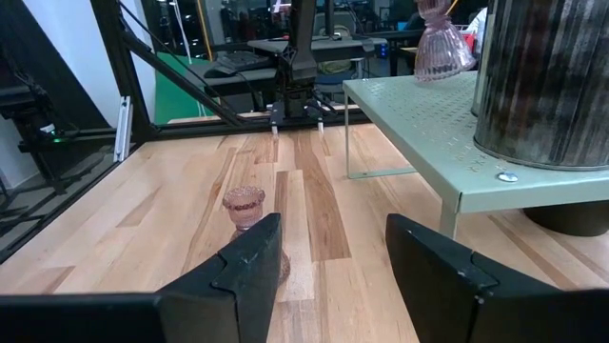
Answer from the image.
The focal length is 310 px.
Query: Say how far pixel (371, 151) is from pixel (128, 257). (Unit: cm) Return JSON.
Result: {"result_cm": 42.5}
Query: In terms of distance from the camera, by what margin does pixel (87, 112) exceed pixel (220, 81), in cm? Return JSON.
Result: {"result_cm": 80.5}
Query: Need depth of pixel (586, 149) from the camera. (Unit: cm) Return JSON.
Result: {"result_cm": 15.1}
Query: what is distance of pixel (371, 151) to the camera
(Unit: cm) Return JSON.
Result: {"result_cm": 58.8}
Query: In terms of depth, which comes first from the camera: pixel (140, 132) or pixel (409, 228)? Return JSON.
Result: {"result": "pixel (409, 228)"}
